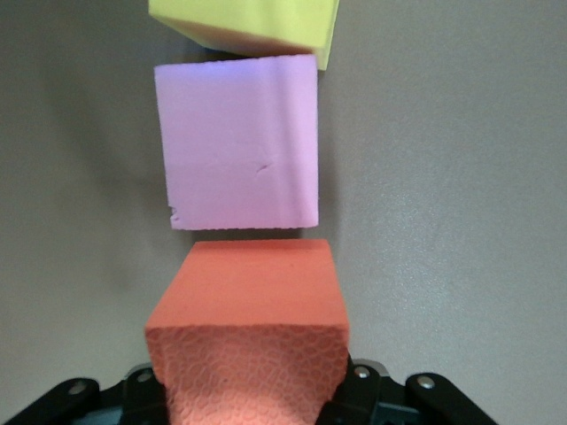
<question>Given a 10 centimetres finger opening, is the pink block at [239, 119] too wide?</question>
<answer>no</answer>
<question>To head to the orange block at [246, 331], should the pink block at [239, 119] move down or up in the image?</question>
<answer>down</answer>
